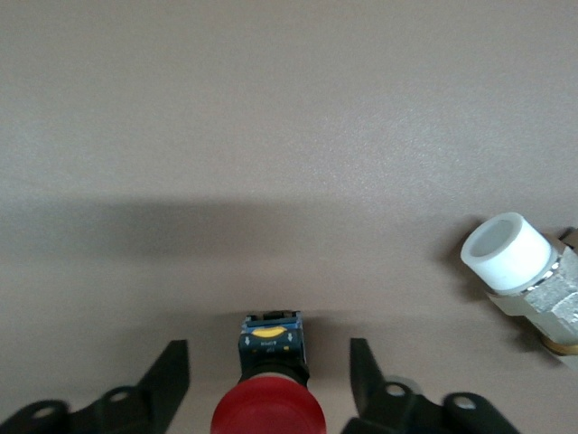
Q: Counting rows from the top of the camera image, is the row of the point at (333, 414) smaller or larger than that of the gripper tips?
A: larger
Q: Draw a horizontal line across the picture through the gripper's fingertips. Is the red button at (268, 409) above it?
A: no
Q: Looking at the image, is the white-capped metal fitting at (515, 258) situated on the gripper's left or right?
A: right
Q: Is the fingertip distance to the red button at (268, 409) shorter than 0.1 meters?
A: yes
